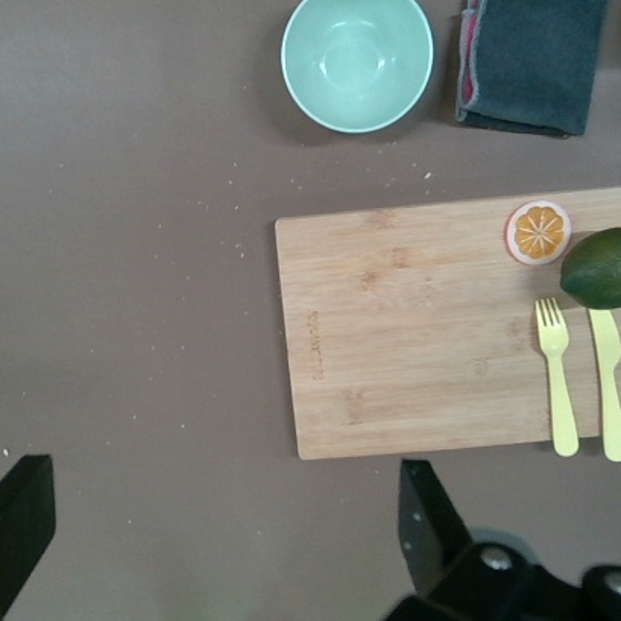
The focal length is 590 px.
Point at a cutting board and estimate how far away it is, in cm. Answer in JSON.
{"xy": [410, 328], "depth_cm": 54.5}
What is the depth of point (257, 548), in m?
0.61
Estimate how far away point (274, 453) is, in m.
0.59
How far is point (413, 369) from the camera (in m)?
0.55
